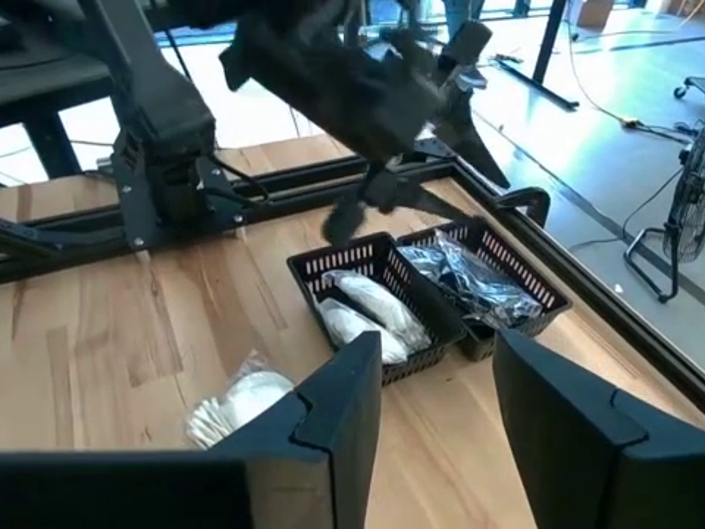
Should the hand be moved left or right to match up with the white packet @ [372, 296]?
It's left for the white packet @ [372, 296].

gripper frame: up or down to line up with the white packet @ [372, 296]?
Move the gripper down.

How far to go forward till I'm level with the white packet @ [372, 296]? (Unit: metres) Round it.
Roughly 0.29 m ahead of the tips.

